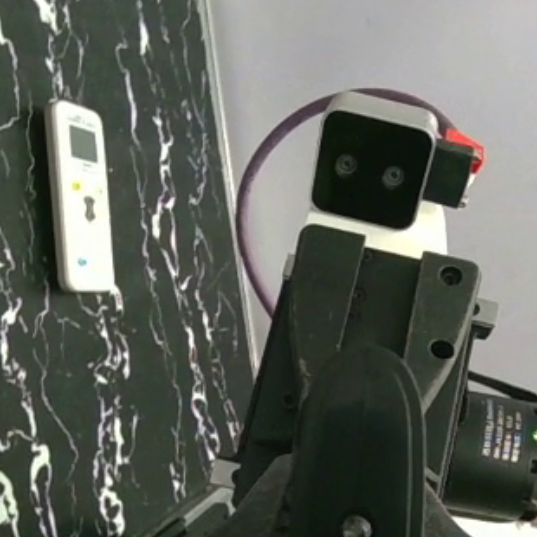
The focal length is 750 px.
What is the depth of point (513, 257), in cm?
77.5
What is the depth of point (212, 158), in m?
0.756
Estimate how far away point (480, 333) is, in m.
0.292
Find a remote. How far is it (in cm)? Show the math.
Location: (73, 123)
Edges: (73, 105), (87, 291)
Span in pixels = √((87 - 73)² + (291 - 105)²) = 187 px
Physical span ≈ 13.1 cm
Depth = focal length · physical span / span in pixels = 750 · 13.1 / 187 = 52.5 cm
